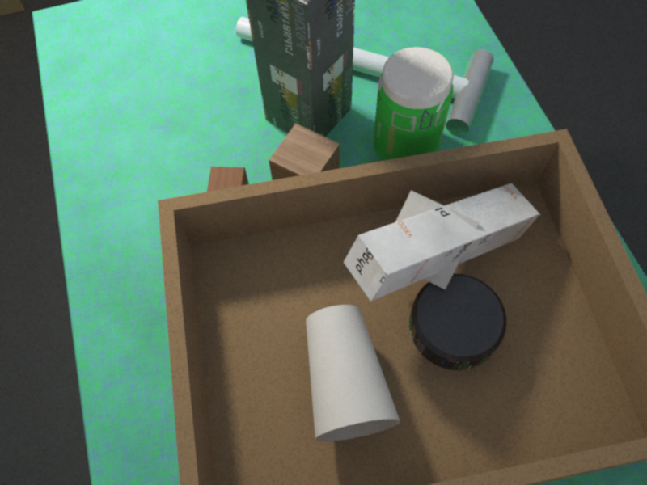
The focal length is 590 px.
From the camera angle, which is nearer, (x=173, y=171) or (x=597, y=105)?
(x=173, y=171)

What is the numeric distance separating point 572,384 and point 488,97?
1.115ft

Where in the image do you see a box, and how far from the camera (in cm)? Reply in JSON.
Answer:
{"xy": [437, 240], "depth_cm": 50.9}

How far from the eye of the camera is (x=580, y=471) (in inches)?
17.13

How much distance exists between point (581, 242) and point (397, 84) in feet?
0.757

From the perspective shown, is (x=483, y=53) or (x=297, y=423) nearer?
(x=297, y=423)

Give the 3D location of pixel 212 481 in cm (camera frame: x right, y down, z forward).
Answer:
(-9.3, 19.9, 49.1)

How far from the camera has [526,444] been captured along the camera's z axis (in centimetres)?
51.3

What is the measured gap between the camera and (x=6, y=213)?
135.3 centimetres

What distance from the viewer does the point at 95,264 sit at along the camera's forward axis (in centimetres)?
60.4

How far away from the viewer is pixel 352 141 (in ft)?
2.195

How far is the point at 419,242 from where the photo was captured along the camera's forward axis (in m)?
0.501

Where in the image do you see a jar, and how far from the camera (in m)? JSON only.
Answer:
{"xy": [412, 103], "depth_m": 0.553}

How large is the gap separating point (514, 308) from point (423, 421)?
14.3cm

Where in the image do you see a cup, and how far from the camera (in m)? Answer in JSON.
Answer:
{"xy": [346, 377], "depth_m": 0.475}

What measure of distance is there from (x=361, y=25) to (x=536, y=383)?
1.577 ft

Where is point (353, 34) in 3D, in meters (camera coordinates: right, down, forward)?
(0.029, -0.207, 0.588)

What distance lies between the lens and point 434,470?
0.505m

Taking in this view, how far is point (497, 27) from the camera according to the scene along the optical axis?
1.590 meters

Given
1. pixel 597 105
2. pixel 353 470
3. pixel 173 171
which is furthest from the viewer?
pixel 597 105

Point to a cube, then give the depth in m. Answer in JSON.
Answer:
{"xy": [303, 154], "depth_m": 0.597}
